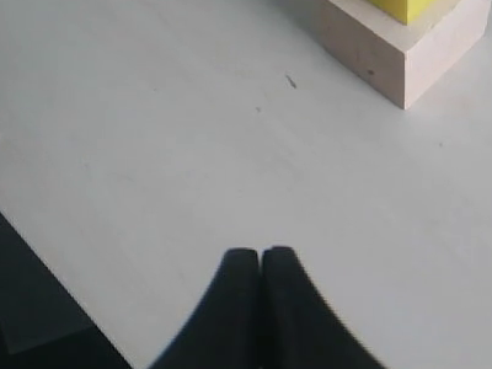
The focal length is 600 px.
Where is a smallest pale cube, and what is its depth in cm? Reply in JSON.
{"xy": [397, 57], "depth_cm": 36.2}
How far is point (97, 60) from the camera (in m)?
0.50
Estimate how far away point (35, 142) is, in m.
0.48
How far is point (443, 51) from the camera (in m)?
0.39
